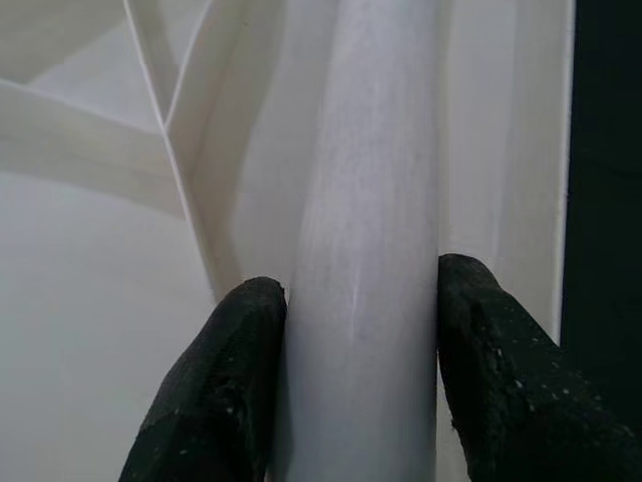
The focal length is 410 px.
Of the surface at (477, 375) and the surface at (434, 114), the lower depth value goes to the surface at (477, 375).
The camera's distance to the surface at (362, 456) comes out to 69 mm.
Relative to the camera, the surface at (415, 388) sits at a depth of 75 mm.
The depth of the surface at (285, 386) is 77 mm.
The distance from the camera to the surface at (621, 432) is 53 mm.
The distance from the camera to the surface at (392, 253) is 80 mm.
